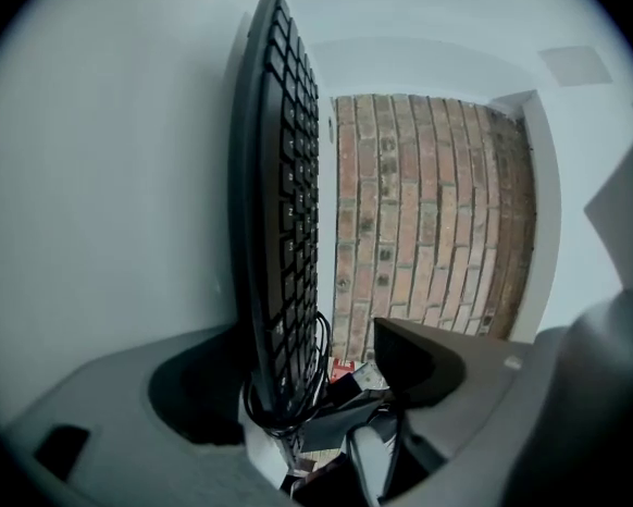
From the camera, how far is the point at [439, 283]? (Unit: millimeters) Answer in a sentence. The camera is separated from the point at [439, 283] by 457 millimeters.
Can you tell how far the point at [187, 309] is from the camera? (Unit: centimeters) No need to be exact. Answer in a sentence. The camera is separated from the point at [187, 309] by 7 centimeters.
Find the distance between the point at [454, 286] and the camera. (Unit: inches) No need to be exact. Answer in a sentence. The point at [454, 286] appears at a camera distance of 18 inches.
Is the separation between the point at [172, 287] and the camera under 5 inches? Yep.
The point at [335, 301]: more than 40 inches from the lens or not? Nope.
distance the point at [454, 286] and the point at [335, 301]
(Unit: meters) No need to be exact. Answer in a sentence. The straight-line distance between the point at [454, 286] and the point at [335, 301] is 0.40 meters.
